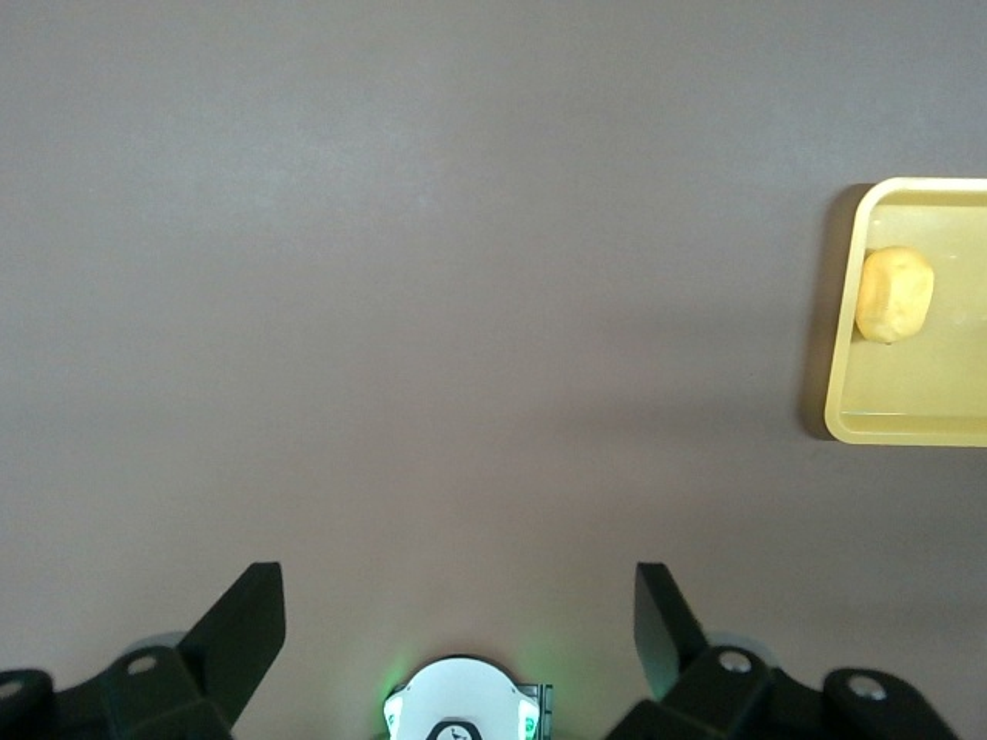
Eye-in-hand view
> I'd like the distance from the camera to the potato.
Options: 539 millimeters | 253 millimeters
539 millimeters
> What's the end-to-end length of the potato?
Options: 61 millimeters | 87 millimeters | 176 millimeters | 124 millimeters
87 millimeters
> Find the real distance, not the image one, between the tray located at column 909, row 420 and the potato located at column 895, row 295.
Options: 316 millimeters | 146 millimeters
146 millimeters
